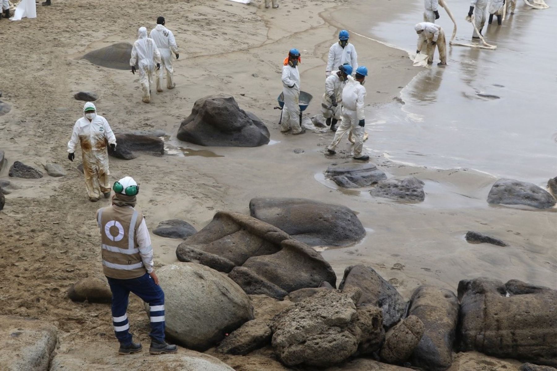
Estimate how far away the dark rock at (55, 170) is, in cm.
1931.2
